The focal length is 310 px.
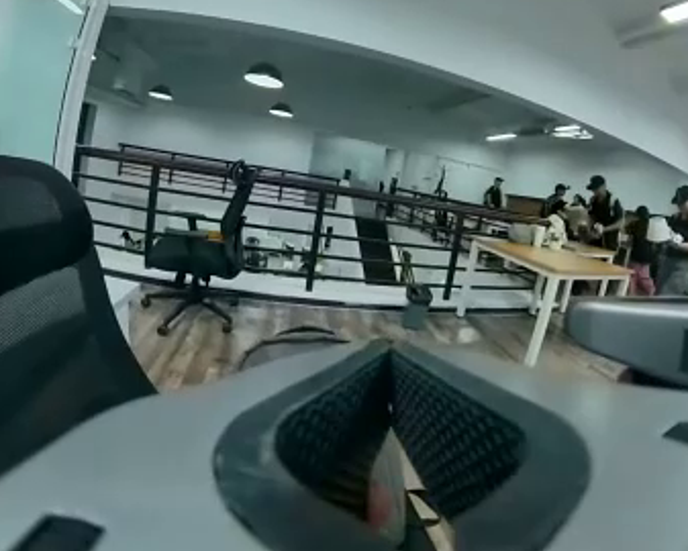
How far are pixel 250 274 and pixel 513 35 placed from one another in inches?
137.23

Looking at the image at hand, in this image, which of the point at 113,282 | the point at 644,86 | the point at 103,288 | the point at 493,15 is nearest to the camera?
the point at 103,288

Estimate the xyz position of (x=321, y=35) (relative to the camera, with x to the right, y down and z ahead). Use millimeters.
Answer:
(-237, -1898, 1979)

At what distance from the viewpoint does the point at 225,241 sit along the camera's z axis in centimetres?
191.8

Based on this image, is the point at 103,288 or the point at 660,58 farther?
the point at 660,58

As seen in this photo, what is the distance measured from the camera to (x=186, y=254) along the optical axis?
1.855m

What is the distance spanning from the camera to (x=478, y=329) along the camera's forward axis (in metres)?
2.579

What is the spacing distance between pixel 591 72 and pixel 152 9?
4.617 meters

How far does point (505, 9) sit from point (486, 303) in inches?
120.35

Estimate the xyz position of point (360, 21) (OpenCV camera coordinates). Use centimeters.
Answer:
(8.4, -208.1, 196.8)

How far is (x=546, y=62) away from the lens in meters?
2.246

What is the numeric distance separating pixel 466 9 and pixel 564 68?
4.446ft

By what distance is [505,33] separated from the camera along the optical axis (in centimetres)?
210.7

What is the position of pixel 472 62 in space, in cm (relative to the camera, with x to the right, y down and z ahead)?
(117.1, -190.8, 217.9)

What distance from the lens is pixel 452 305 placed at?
9.444ft

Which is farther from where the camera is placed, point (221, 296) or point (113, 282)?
point (221, 296)

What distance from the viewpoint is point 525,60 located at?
2.218 meters

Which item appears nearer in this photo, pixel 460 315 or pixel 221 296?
pixel 221 296

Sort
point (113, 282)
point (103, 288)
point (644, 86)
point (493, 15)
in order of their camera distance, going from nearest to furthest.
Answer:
point (103, 288) < point (113, 282) < point (493, 15) < point (644, 86)

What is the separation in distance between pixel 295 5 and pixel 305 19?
0.530 feet

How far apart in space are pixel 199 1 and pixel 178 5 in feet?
0.585

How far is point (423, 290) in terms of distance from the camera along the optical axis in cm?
252.3

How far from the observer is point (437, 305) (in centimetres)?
284.2
